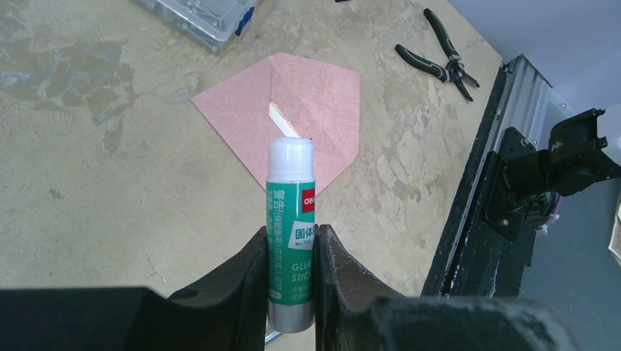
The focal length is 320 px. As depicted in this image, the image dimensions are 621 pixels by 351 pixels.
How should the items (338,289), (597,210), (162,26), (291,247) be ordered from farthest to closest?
(597,210)
(162,26)
(291,247)
(338,289)

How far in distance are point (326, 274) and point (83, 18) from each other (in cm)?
36.3

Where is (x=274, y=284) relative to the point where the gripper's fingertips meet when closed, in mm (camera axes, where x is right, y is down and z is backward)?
(-5, 8, 52)

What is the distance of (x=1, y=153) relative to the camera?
0.818ft

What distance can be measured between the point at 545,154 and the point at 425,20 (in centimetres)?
29.3

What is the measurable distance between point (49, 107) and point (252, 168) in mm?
184

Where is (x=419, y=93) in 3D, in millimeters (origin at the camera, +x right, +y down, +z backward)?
(160, -131, -482)

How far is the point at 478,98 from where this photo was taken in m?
0.55

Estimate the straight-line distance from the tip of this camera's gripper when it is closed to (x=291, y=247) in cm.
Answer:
3.2

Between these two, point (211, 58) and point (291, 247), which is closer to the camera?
point (291, 247)

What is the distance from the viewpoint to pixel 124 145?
289 mm

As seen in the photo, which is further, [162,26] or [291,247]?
[162,26]

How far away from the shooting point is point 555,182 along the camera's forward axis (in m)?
0.42

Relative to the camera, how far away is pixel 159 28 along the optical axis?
1.091 ft

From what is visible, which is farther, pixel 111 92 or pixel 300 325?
pixel 111 92

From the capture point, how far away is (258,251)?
105 mm

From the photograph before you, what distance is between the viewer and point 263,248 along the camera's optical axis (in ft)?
0.36

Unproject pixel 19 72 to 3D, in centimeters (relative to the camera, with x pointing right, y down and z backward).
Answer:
(-25.6, -9.2, -26.9)

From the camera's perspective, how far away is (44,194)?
25.4cm

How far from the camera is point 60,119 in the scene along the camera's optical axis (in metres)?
0.27

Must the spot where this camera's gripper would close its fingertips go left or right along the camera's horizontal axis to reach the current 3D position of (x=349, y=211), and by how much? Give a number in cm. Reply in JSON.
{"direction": "right", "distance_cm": 4.8}

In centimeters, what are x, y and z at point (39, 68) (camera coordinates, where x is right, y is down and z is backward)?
(-24.4, -9.7, -27.6)

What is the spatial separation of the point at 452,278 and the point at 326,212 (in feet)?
0.65

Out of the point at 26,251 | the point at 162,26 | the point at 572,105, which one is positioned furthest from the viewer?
the point at 572,105

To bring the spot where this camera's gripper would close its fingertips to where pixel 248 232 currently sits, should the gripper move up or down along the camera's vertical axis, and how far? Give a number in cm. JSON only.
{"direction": "down", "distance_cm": 3.1}

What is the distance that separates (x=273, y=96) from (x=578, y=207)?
1.932 ft

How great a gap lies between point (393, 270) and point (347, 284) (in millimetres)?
321
